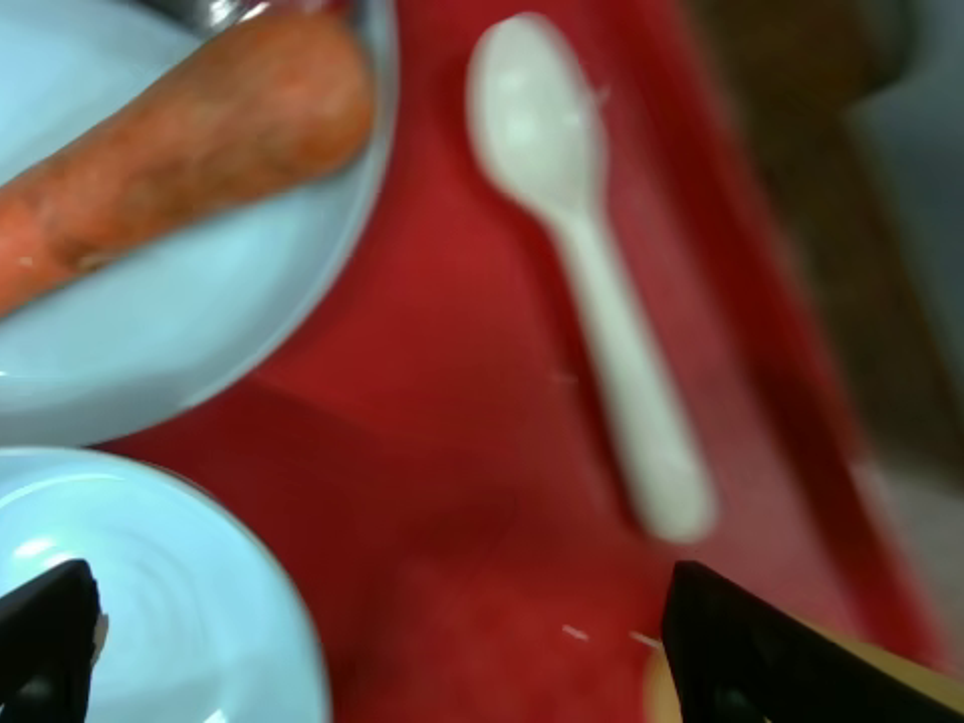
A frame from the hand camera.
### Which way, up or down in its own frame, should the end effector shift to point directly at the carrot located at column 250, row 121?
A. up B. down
A

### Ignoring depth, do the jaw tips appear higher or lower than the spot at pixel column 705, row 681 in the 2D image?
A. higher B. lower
A

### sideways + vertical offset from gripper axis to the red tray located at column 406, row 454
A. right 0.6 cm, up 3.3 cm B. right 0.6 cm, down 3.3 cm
B

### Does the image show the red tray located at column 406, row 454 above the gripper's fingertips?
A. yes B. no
A

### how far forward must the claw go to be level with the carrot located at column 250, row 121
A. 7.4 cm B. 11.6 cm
A

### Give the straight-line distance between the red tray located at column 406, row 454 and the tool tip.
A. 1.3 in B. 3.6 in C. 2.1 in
B

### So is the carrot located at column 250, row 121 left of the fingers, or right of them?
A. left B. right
A

